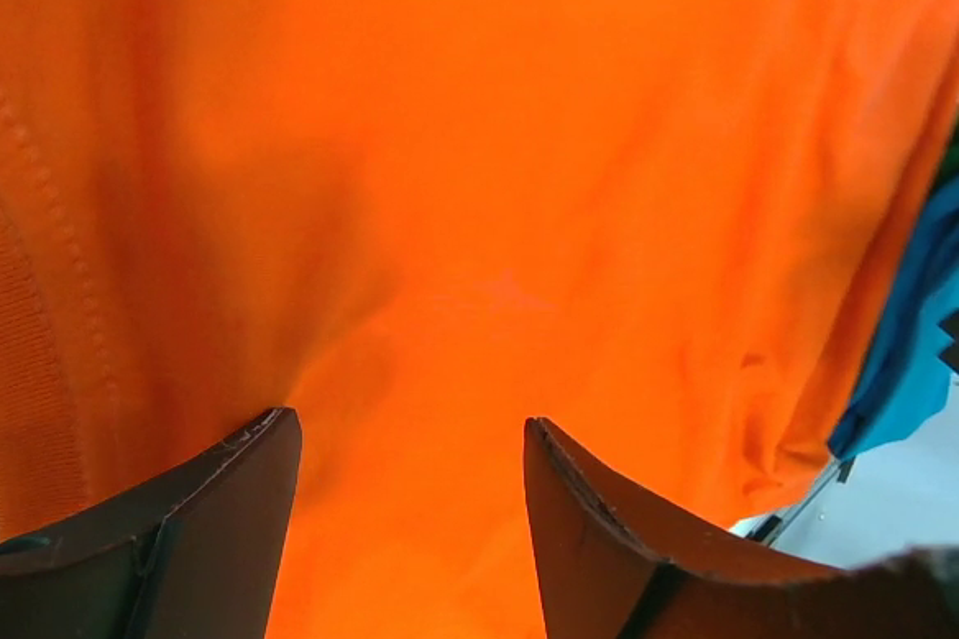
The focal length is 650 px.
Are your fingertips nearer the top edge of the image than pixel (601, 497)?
yes
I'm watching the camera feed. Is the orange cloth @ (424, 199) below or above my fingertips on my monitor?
above
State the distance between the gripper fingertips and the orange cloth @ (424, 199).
6.0 centimetres
